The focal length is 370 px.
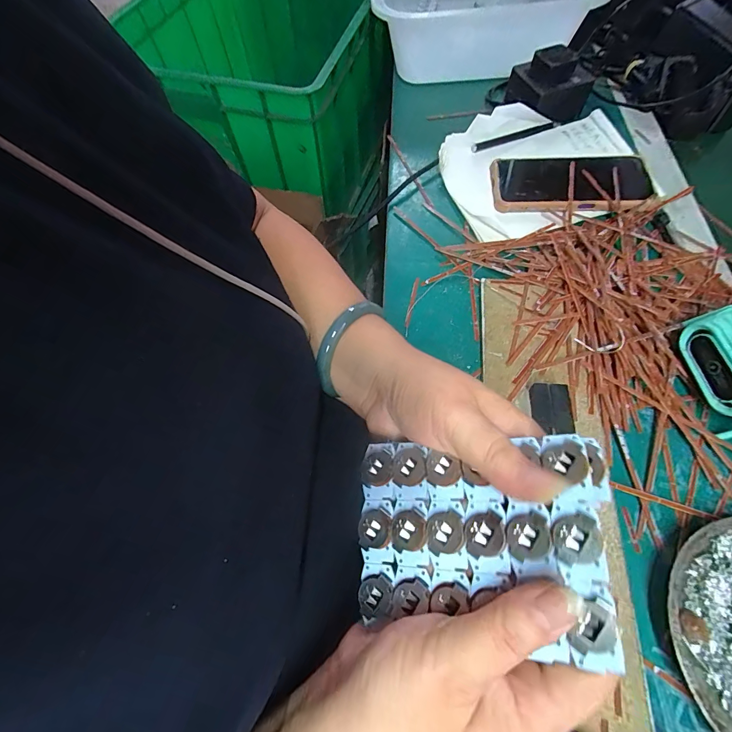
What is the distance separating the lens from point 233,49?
1.109 meters

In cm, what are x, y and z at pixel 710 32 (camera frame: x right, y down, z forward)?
(44.8, -43.3, 48.5)

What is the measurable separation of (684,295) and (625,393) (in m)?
0.127

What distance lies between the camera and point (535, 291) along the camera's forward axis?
0.351 metres

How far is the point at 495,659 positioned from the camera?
13.8 centimetres

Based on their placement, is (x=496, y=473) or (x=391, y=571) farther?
(x=391, y=571)

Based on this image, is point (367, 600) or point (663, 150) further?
point (663, 150)

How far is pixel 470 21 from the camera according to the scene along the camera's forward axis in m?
0.470

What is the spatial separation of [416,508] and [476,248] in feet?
0.956

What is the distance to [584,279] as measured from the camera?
0.337 meters

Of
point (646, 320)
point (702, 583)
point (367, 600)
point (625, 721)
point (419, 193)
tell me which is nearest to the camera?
point (367, 600)

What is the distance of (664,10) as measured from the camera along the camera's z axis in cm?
50.8

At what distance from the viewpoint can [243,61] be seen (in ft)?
3.725

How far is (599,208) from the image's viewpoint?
0.396 metres

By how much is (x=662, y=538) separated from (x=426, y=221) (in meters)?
0.356

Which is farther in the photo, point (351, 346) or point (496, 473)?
point (351, 346)

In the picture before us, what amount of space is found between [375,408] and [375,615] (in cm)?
10.4

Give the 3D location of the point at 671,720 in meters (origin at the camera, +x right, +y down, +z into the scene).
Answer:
(0.180, 0.209, 0.220)

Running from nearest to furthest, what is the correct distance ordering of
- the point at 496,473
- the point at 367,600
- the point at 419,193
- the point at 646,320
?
the point at 496,473, the point at 367,600, the point at 646,320, the point at 419,193

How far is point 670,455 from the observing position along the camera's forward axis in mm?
289

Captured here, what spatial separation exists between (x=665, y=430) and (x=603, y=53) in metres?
0.531

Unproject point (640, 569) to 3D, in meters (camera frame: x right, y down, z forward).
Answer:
(0.188, 0.139, 0.256)

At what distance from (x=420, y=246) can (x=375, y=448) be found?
26.9 centimetres
